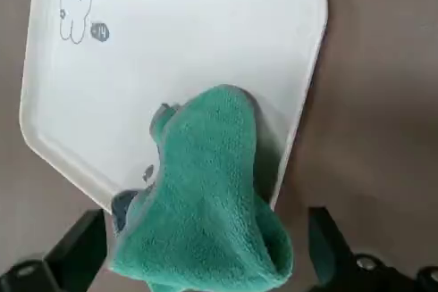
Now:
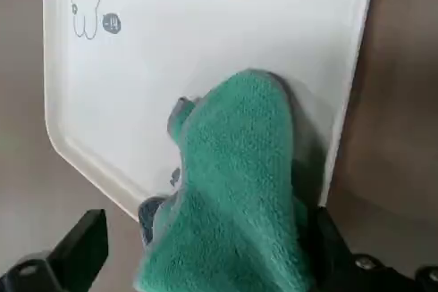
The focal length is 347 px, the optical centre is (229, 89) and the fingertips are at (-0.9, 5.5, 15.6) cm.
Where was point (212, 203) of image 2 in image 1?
[185, 192]
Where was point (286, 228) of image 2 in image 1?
[247, 207]
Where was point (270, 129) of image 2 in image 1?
[239, 133]
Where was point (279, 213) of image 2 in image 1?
[242, 197]
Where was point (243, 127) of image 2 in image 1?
[217, 130]
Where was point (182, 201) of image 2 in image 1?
[158, 191]
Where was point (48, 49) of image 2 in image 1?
[31, 48]
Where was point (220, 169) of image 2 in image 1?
[195, 163]
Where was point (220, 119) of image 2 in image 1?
[197, 123]
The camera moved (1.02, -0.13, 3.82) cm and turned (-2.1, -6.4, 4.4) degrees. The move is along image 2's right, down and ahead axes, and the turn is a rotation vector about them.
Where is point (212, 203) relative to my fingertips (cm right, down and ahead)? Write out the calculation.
Match in image 1: (185, 192)
Lens distortion: small
Without the rotation = (185, 192) rotated by (2.1, 6.4, -4.4) degrees = (232, 179)
Disparity in y = 179 − 203 = -24 px
Pixels from centre = 179 − 89 = 90 px
Depth = (focal length × move down − pixels from centre × move ahead) / disparity = (347 × (-0.13) − 90 × 3.82) / (-24) = (-45.11 − 343.8) / (-24) = -388.91 / (-24) = 16.2 cm
Right of the camera = (x − centre x) × depth / focal length = (212 − 229) × 16.2 / 347 = -0.8 cm
Down from the camera = (y − centre y) × depth / focal length = (203 − 89) × 16.2 / 347 = 5.3 cm
Offset = (right, down, depth) − fingertips = (-0.8, 5.3, 16.2) − (-0.9, 5.5, 15.6) = (0.1, -0.2, 0.6) cm
Is that point where the fingertips would close? maybe
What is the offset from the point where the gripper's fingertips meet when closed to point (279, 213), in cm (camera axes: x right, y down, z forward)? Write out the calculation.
Match in image 1: (242, 197)
Lens distortion: small
Without the rotation = (242, 197) rotated by (2.1, 6.4, -4.4) degrees = (289, 182)
Disparity in y = 182 − 213 = -31 px
Pixels from centre = 182 − 89 = 93 px
Depth = (focal length × move down − pixels from centre × move ahead) / disparity = (347 × (-0.13) − 93 × 3.82) / (-31) = (-45.11 − 355.26) / (-31) = -400.37 / (-31) = 12.9 cm
Right of the camera = (x − centre x) × depth / focal length = (279 − 229) × 12.9 / 347 = 1.9 cm
Down from the camera = (y − centre y) × depth / focal length = (213 − 89) × 12.9 / 347 = 4.6 cm
Offset = (right, down, depth) − fingertips = (1.9, 4.6, 12.9) − (-0.9, 5.5, 15.6) = (2.8, -0.9, -2.7) cm
Is that point where the fingertips would close? maybe
